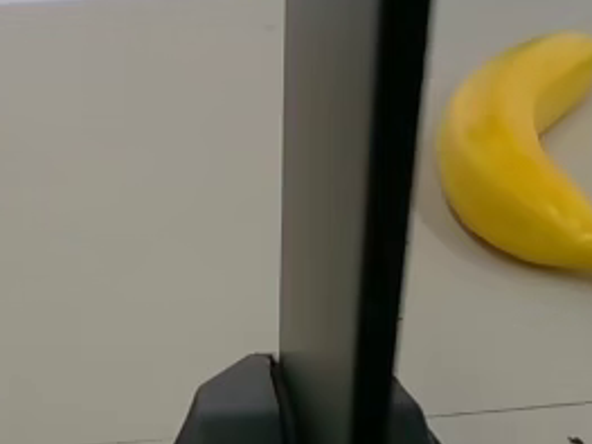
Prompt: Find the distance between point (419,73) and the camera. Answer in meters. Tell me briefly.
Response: Along the camera's viewing axis, point (419,73) is 0.055 meters out.

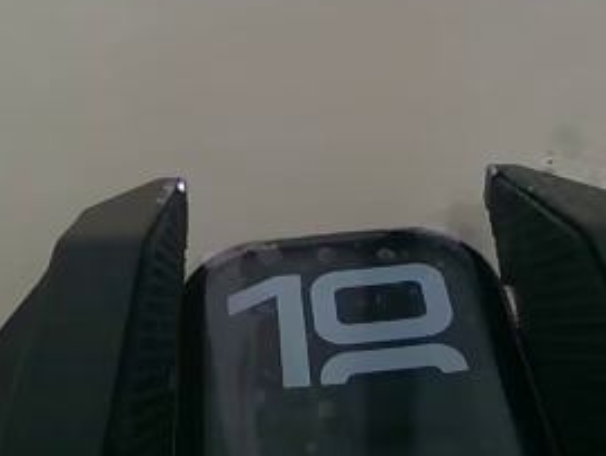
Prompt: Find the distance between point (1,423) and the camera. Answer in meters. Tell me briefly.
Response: Along the camera's viewing axis, point (1,423) is 0.064 meters out.

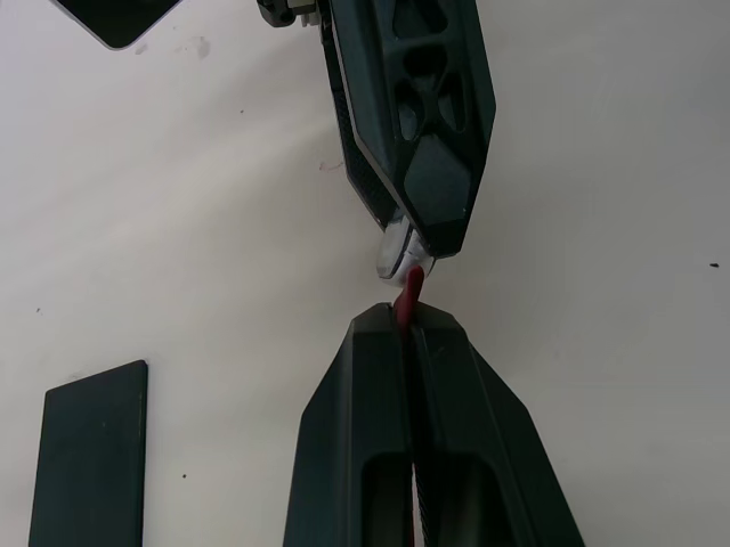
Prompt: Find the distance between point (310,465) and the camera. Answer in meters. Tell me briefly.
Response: Along the camera's viewing axis, point (310,465) is 0.060 meters out.

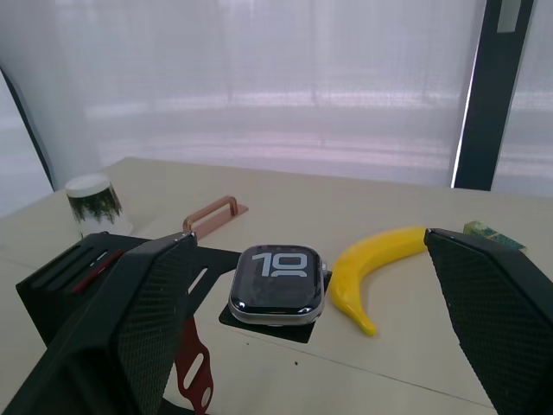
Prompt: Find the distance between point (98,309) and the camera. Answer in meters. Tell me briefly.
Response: Along the camera's viewing axis, point (98,309) is 0.061 meters out.

